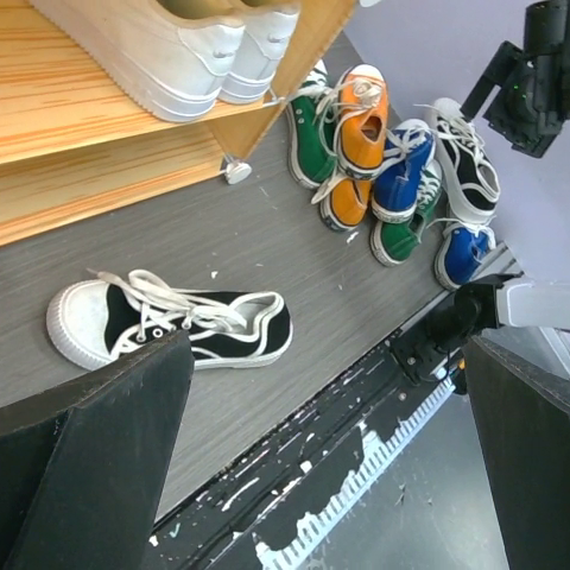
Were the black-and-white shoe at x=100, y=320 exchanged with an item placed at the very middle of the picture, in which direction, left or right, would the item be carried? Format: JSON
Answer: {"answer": "left"}
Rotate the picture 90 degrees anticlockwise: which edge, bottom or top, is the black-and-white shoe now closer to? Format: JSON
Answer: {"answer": "bottom"}
